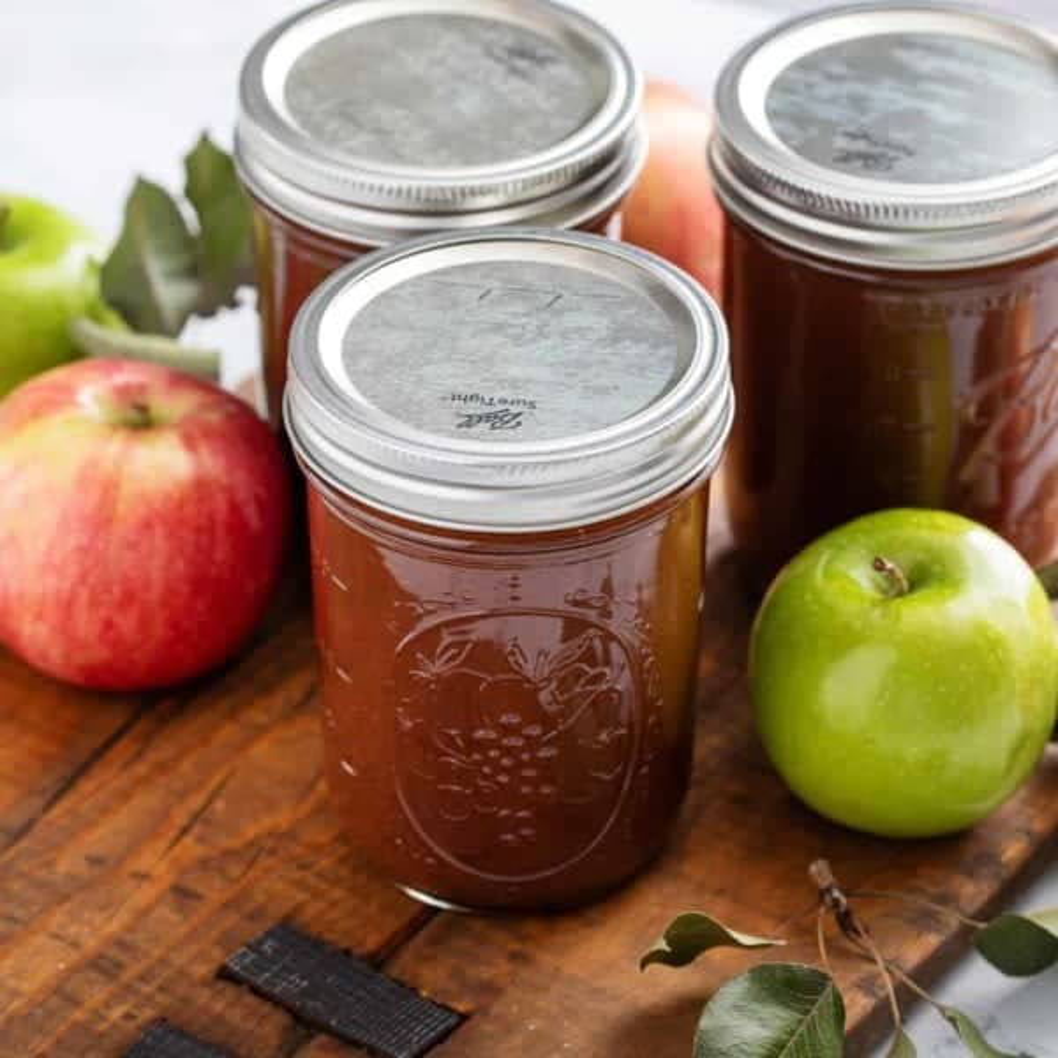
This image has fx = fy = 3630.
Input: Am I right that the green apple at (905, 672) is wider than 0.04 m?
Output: Yes
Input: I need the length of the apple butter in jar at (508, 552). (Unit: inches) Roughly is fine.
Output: 5
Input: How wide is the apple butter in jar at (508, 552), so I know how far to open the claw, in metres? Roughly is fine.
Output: 0.07
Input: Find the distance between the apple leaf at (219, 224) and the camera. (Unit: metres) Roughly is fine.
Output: 0.76
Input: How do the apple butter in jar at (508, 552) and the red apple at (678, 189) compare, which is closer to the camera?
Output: apple butter in jar
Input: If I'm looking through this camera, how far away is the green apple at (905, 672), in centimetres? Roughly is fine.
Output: 65
